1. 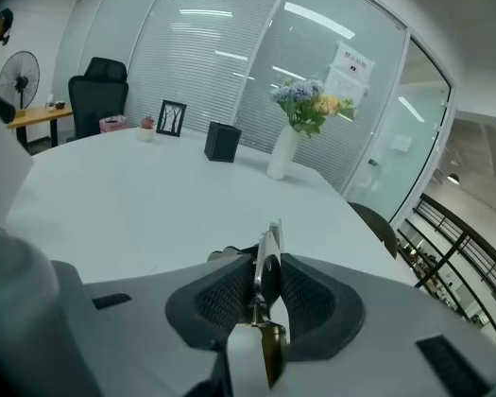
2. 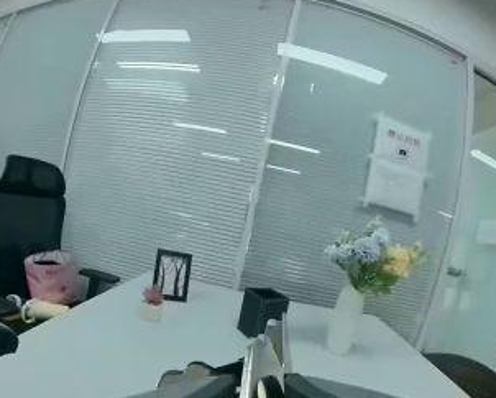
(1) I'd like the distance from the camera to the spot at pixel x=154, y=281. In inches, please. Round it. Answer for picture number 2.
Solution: 28
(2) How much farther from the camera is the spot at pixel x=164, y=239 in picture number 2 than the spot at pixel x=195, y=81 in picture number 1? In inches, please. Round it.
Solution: 15
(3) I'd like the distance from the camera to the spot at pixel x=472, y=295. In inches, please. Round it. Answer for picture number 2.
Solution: 45
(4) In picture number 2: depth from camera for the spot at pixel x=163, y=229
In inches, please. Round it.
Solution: 47
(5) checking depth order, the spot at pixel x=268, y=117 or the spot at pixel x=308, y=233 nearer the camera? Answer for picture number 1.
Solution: spot at pixel x=308, y=233
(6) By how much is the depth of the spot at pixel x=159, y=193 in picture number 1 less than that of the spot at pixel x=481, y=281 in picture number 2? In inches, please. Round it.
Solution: 36
